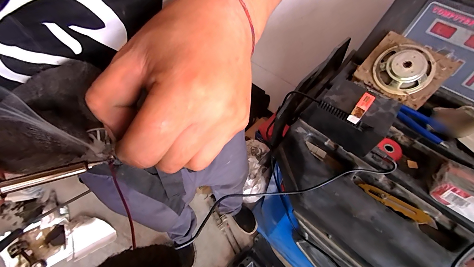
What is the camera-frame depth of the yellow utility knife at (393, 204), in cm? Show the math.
Edge pixels: (358, 183), (437, 227)
Real span across the line of sight ≈ 18.8 cm
Span in the image = √((437 - 358)² + (227 - 183)²) = 90 px
Focal length ≈ 210 px
Depth = focal length × real span / span in the image = 210 × 18.8 / 90 = 43.9 cm
